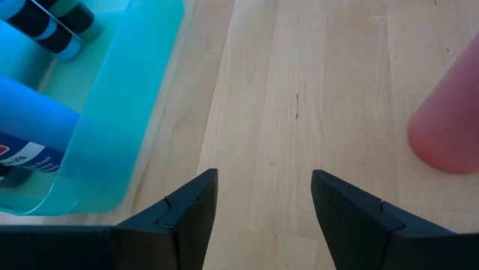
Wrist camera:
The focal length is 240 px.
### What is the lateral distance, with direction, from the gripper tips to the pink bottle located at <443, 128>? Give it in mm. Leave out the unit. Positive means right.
94

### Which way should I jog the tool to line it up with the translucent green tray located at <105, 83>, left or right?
left

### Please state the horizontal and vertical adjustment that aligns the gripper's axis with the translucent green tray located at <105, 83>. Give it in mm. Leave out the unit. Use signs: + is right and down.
[-106, -33]

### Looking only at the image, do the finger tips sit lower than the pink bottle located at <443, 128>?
yes

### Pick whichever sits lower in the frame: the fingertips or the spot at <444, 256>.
the spot at <444, 256>

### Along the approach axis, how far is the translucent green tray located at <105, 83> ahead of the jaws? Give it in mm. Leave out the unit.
75

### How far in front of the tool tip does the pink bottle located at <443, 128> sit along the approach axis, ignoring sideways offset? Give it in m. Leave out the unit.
0.022

